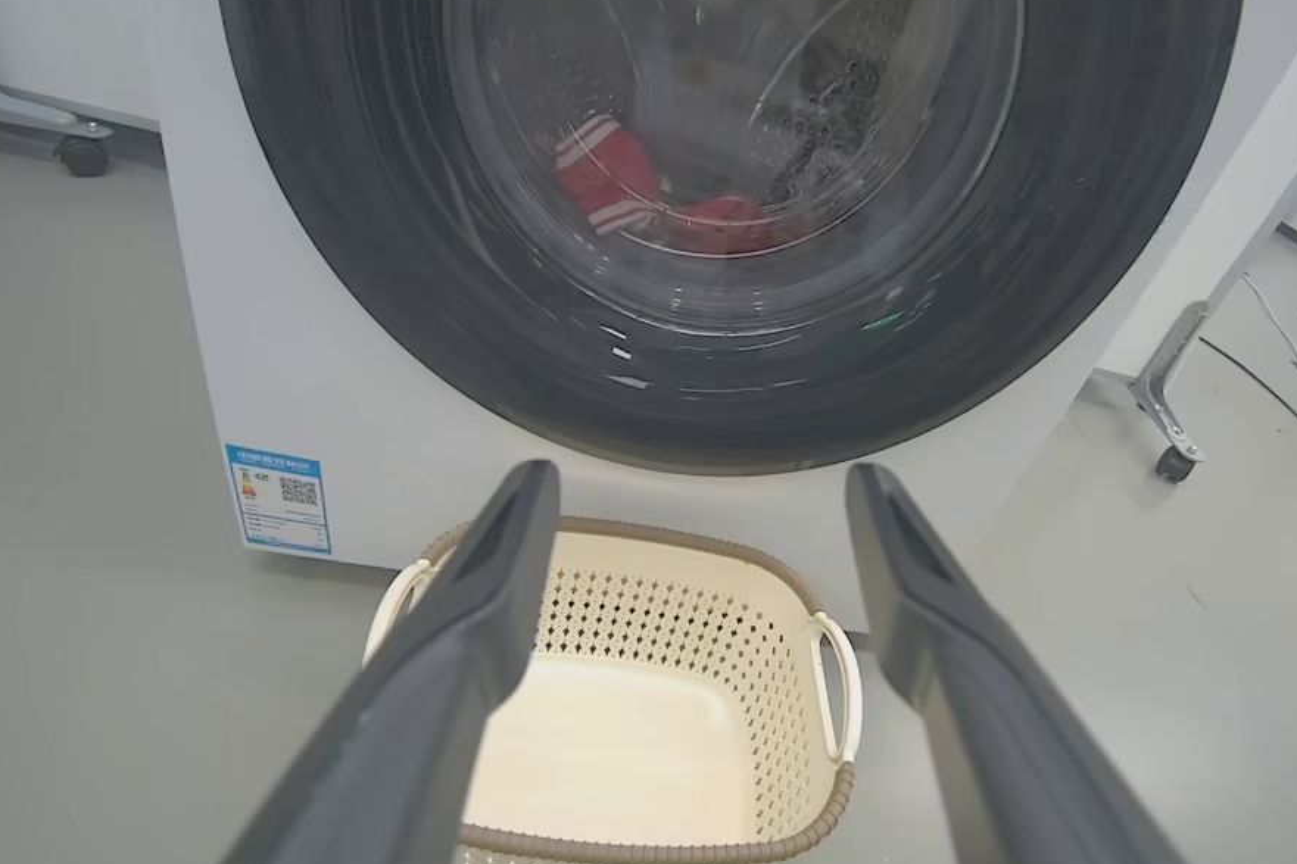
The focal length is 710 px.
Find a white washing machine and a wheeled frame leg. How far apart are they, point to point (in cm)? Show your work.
White washing machine: at (686, 137), depth ≈ 45.5 cm
Wheeled frame leg: at (1182, 457), depth ≈ 106.6 cm
Difference across the image ≈ 76.3 cm
Depth difference = 106.6 - 45.5 = 61.1 cm
Straight-line distance = √(difference across the image² + depth difference²) = √(76.3² + 61.1²) = 97.7 cm
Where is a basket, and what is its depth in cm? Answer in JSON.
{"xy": [666, 758], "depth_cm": 53.1}
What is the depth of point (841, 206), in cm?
45.5
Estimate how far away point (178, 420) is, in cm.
65.5
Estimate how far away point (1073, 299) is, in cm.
39.3
